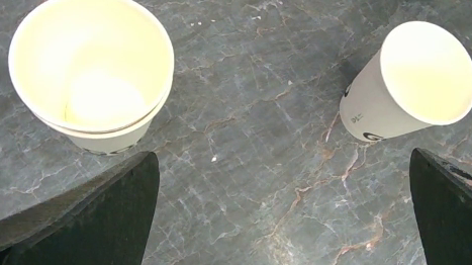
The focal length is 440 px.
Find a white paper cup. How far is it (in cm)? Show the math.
Location: (410, 92)
Edges: (393, 30), (416, 129)
Size in pixels = √((416 − 393)² + (129 − 30)²) = 102 px
Physical size ≈ 8.0 cm
Depth = focal length × physical size ÷ size in pixels = 440 × 8.0 ÷ 102 = 34.5 cm
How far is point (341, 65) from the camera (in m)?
0.454
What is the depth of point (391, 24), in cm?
49.2
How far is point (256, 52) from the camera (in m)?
0.427
